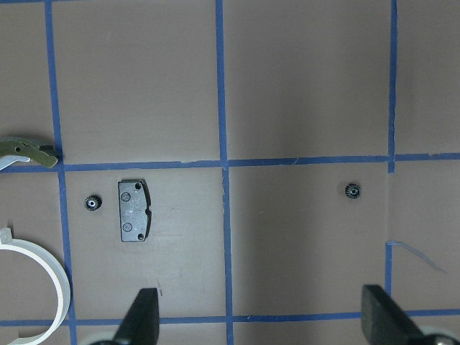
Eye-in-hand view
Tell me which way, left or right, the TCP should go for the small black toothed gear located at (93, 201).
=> Left
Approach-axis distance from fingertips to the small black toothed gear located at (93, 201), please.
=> Approximately 27.4cm
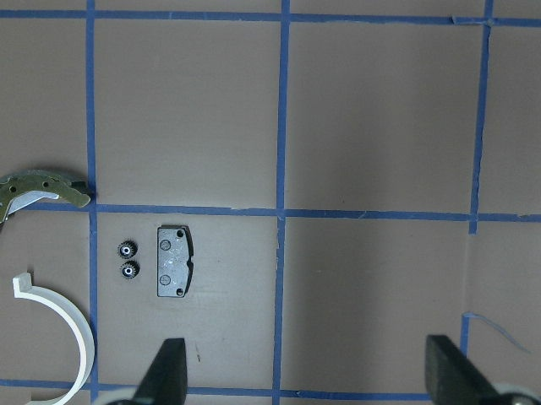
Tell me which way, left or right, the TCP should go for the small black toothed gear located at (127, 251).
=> Left
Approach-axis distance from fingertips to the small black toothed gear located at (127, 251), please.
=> Approximately 33.3cm
